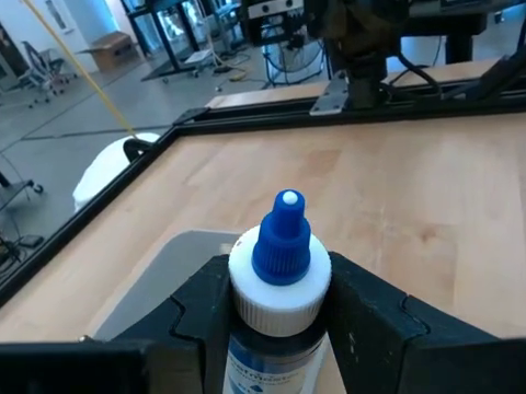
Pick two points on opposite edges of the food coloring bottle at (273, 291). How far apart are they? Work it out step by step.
Actual size: about 2.2 cm
Opposite edges: (234, 290), (325, 293)
Size in the image = sqrt((325 - 234)^2 + (293 - 290)^2) = 91 px
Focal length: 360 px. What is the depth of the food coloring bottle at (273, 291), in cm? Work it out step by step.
Depth = focal length * actual size / size in the image = 360 * 2.2 / 91 = 8.7 cm
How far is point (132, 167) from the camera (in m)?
0.636
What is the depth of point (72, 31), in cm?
611.5
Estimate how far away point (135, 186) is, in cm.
60.3
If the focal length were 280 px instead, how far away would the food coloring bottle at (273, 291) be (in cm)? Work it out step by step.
Depth = focal length * actual size / size in the image = 280 * 2.2 / 91 = 6.8 cm
